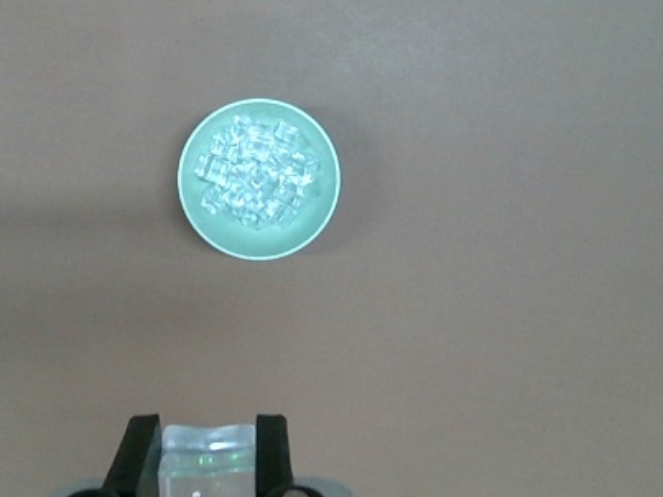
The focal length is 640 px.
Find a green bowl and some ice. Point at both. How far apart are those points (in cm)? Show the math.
Green bowl: pixel (239, 241), depth ~ 55.7 cm
Ice: pixel (206, 471), depth ~ 15.0 cm
Gap in the image plane ~ 4.0 cm
Depth gap = 55.7 - 15.0 = 40.7 cm
Straight-line distance = sqrt(gap in the image plane**2 + depth gap**2) = sqrt(4.0**2 + 40.7**2) = 40.9 cm
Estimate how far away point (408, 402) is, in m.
0.612
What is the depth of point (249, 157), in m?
0.551
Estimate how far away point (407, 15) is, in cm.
55.4
